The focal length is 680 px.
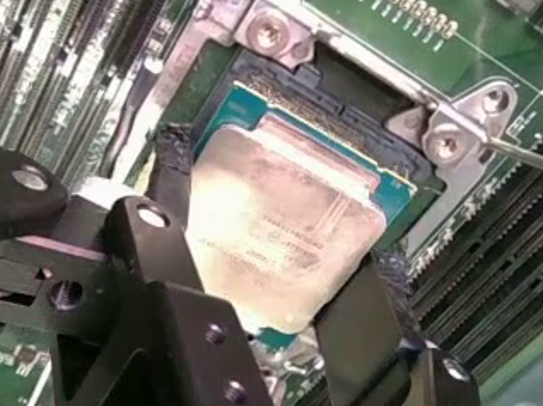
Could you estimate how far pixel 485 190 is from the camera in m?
0.166

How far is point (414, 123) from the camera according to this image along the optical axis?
15.4 centimetres

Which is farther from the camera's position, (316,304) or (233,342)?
(316,304)

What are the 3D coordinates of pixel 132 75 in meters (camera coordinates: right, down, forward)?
(-0.030, -0.027, 0.148)

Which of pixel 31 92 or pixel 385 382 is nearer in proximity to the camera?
pixel 385 382

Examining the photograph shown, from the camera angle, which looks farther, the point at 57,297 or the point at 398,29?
the point at 398,29

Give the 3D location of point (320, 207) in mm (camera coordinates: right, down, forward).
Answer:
(10, 1, 143)

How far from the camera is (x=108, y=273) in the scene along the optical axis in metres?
0.102

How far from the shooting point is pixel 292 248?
14.7 cm

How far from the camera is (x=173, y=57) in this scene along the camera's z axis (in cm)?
14.7

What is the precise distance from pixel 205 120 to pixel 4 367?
0.336 ft

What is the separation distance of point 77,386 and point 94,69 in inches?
2.91

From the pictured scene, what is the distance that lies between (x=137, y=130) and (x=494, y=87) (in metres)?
0.078

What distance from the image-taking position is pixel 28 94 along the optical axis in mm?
148

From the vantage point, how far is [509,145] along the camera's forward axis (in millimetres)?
147

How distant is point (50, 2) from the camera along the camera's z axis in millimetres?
139

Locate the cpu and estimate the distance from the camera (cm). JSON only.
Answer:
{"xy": [287, 210], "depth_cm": 14.3}
